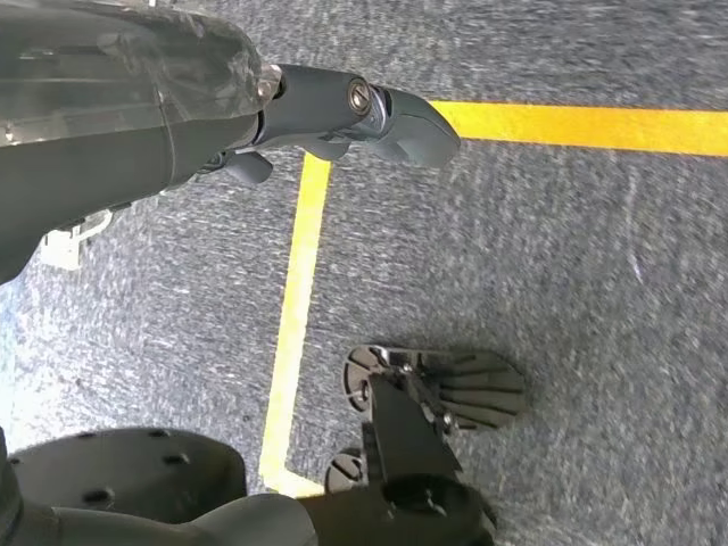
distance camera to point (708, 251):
50.0 centimetres
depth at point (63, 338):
80.4 centimetres
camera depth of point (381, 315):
61.2 centimetres
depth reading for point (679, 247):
50.7 centimetres
